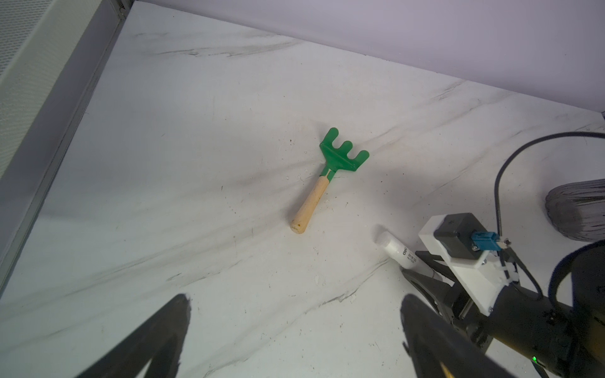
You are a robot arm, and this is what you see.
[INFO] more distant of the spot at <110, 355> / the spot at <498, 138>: spot at <498, 138>
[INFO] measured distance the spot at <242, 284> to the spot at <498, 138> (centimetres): 56.8
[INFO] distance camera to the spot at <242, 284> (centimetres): 27.2
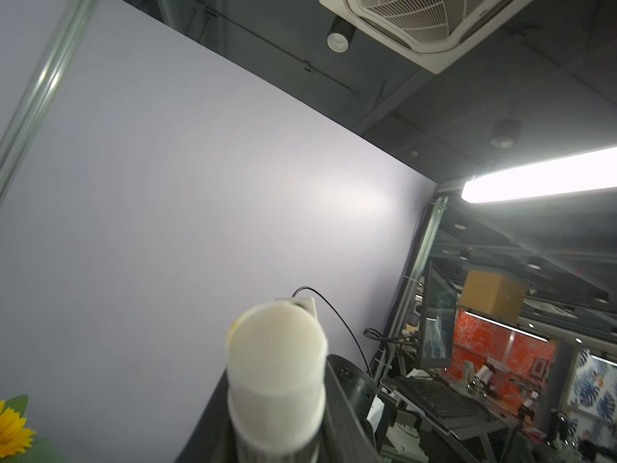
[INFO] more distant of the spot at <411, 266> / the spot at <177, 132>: spot at <411, 266>
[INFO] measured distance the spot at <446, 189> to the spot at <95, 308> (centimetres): 95.1
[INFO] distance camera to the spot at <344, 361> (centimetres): 27.0
